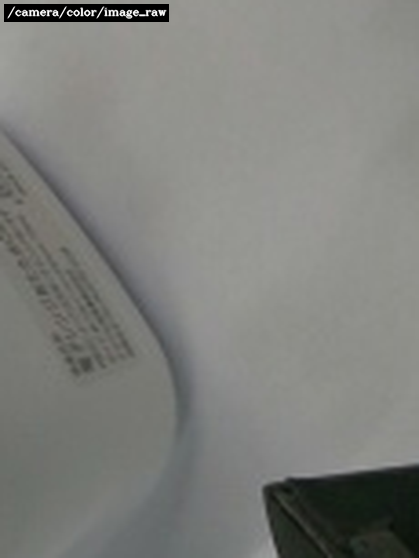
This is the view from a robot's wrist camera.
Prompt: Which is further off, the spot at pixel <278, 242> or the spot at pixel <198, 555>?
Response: The spot at pixel <198, 555> is farther.

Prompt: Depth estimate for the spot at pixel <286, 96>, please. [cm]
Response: Somewhere near 15.6 cm.

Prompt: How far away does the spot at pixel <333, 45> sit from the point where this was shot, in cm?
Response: Looks like 14.8 cm.

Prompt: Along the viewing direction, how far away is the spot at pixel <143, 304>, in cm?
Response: About 18.6 cm.

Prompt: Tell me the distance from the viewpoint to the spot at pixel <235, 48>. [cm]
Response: 16.0 cm or so.

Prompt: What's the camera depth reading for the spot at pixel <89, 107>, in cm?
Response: Its depth is about 18.5 cm.

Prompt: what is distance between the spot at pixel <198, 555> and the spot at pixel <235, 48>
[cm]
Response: It comes to 11.4 cm.

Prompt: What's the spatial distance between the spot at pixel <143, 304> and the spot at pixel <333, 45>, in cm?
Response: approx 7.4 cm

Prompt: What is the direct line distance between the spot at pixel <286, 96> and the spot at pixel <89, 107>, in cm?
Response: Approximately 5.3 cm.

